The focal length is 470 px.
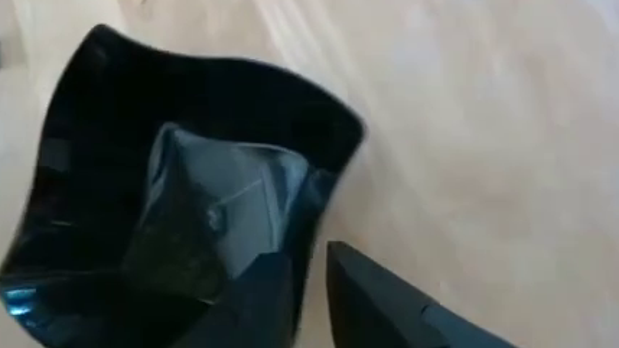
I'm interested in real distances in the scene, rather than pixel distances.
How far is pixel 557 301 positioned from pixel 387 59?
0.077m

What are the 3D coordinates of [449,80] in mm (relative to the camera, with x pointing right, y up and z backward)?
(38, 26, -133)

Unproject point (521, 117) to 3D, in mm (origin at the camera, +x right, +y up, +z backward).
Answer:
(54, 15, -127)

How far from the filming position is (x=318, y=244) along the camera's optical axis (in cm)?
13.2

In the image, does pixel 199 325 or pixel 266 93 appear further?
pixel 266 93

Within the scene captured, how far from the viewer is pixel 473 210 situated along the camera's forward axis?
12.8 centimetres

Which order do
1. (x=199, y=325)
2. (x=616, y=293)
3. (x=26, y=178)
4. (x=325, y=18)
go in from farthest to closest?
(x=26, y=178) > (x=325, y=18) > (x=616, y=293) > (x=199, y=325)

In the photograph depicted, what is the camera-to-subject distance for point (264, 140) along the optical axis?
0.404ft

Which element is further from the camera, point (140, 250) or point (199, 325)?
point (140, 250)

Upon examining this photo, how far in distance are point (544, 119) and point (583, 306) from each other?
0.047 m

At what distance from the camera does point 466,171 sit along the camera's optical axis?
0.424ft

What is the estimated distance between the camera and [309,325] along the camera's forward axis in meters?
0.135

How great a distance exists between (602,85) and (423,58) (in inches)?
1.71

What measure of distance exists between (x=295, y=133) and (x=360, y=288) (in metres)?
0.053

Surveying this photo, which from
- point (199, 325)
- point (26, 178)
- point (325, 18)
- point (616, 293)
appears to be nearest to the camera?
point (199, 325)

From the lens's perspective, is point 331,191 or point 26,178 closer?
point 331,191

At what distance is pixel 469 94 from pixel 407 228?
0.040 meters

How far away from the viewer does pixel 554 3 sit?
128 millimetres

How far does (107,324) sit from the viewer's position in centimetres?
11.4

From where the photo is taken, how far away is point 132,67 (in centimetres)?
12.2

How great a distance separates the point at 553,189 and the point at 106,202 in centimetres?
11.5

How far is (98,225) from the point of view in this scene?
0.119 m

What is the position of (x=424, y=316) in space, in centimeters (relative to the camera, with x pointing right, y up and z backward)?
(1.7, -2.1, -7.1)
